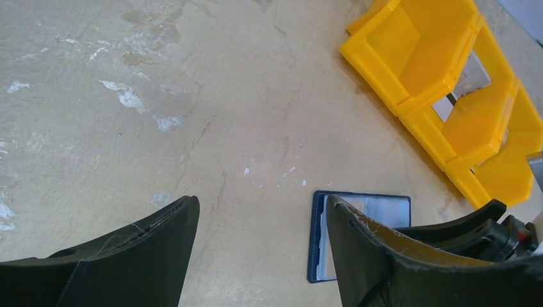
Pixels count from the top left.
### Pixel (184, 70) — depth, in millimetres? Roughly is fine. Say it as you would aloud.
two hundred fifty-eight millimetres

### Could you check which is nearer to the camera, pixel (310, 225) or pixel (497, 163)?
pixel (310, 225)

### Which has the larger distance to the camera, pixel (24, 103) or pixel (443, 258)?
pixel (24, 103)

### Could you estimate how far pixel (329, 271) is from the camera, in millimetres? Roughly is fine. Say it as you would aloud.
three hundred fifteen millimetres

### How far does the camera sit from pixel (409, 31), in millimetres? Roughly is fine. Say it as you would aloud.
four hundred fourteen millimetres

